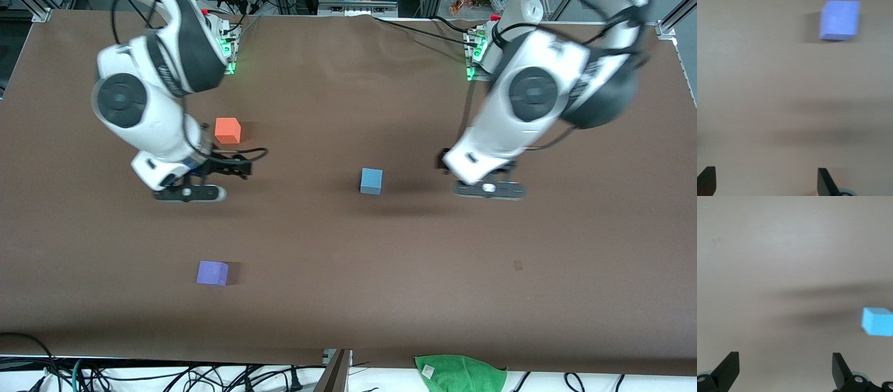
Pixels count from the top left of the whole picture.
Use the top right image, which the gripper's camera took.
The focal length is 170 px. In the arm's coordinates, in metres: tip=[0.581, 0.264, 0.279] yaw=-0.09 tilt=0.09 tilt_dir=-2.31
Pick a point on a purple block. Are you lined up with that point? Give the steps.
Purple block: at (840, 19)
Going straight down, the gripper lands at: (779, 111)
Offset right in the image ~ 0.121 m
Offset up in the image ~ 0.193 m
Image right, in the arm's axes = (cos(yaw), sin(yaw)) = (cos(-0.09), sin(-0.09)) = (0.996, -0.090)
Image up, in the arm's axes = (-sin(yaw), cos(yaw)) = (0.090, 0.996)
Move = offset right * image right + offset up * image up = 0.121 * (0.996, -0.090) + 0.193 * (0.090, 0.996) = (0.138, 0.181) m
Target = tip + move = (0.581, 0.264) + (0.138, 0.181) = (0.719, 0.445) m
Length of the move = sqrt(0.138**2 + 0.181**2) = 0.228 m
Lined up (within 0.02 m)? 0.228 >= 0.02, so no
